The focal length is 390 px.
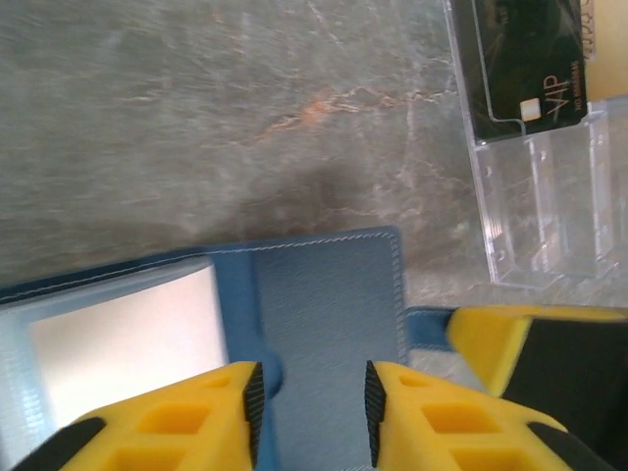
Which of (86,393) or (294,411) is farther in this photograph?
(294,411)

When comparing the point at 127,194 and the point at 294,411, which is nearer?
the point at 127,194

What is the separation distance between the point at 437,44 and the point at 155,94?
156mm

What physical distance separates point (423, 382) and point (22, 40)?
142 millimetres

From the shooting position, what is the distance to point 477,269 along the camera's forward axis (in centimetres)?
25.6

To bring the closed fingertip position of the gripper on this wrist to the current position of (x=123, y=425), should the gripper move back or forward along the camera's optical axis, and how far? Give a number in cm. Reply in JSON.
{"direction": "back", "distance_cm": 3.2}

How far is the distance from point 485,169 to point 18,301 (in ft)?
0.803

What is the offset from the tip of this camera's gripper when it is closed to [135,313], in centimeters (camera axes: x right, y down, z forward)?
(-6.1, -0.8, 3.9)

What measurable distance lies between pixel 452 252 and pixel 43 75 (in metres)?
0.218

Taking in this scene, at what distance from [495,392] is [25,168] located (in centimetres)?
17.7

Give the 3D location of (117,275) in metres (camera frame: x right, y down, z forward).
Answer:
(-0.067, 0.013, 0.133)

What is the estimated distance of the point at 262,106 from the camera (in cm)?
15.7

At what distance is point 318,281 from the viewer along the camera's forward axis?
0.520 ft

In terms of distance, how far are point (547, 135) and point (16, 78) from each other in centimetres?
26.5

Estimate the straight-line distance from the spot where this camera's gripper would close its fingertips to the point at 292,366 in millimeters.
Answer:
81

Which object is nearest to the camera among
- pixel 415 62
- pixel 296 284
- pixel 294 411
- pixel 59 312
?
pixel 59 312

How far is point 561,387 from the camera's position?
0.430 ft

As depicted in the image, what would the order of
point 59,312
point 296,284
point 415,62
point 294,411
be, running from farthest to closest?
point 415,62 > point 294,411 > point 296,284 > point 59,312

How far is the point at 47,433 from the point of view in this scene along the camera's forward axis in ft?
0.412

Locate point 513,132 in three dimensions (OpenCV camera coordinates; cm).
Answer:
(11.8, -6.0, 22.1)

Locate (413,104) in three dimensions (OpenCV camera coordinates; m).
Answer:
(0.056, -0.070, 0.205)

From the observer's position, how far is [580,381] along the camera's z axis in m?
0.128

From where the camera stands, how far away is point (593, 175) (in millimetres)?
256

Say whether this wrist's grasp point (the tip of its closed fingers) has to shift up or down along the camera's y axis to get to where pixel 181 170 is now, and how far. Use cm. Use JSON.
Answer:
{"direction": "up", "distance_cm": 5.9}

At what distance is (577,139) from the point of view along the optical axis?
241mm

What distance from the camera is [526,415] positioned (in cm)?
6.4
